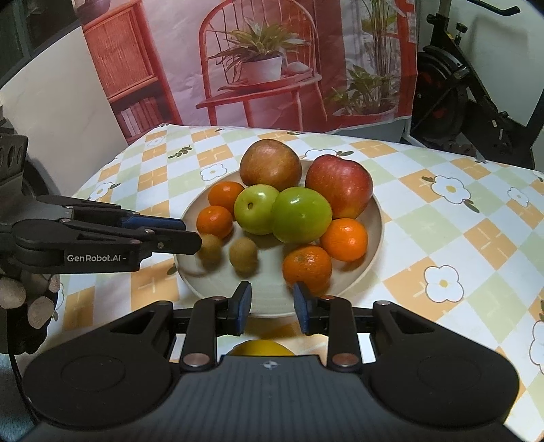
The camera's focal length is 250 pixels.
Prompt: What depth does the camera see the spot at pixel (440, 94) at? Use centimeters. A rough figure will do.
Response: Maybe 85 cm.

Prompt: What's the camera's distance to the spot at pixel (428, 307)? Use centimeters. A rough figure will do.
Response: The depth is 17 cm.

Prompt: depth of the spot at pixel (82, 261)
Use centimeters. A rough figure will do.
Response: I'd estimate 11 cm.

